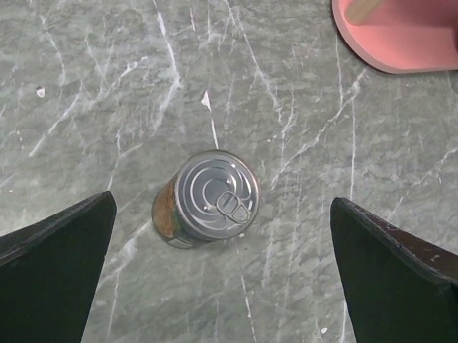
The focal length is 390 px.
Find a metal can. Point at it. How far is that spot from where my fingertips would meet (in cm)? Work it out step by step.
Where the fingertips would meet: pixel (220, 204), depth ≈ 14.9 cm
Metal can: pixel (208, 205), depth ≈ 31.1 cm
Ahead = object depth − fingertip depth = 31.1 − 14.9 = 16.2 cm
Right of the fingertips ≈ -1.6 cm
Down from the fingertips ≈ 2.0 cm
Distance = √(ahead² + right² + down²) = √(16.2² + (-1.6)² + 2.0²) = 16.4 cm
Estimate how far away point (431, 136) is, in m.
0.587
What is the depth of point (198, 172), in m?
0.314
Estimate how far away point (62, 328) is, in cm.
10.9
